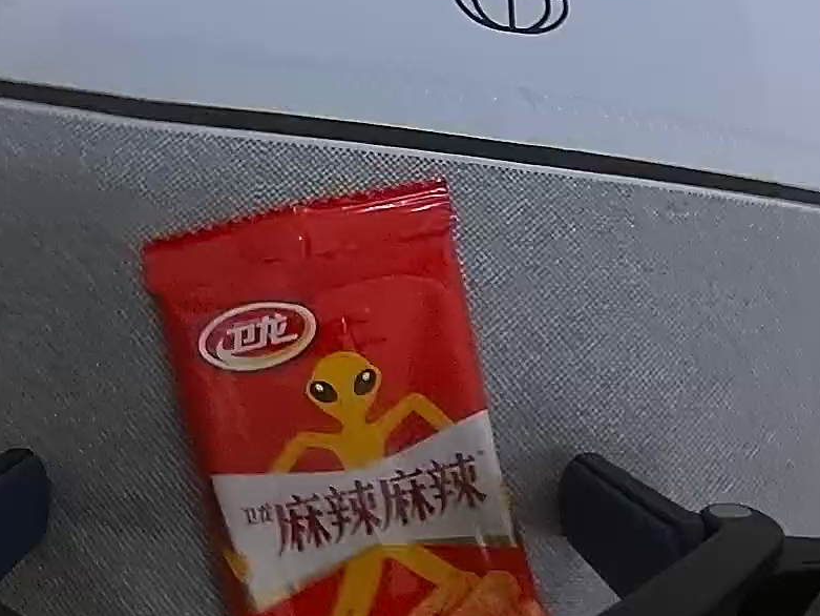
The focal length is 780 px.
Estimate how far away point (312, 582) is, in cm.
13.4
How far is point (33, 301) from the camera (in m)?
0.156
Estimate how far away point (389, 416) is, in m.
0.145
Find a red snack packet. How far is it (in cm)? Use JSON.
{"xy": [317, 329], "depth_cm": 15.0}
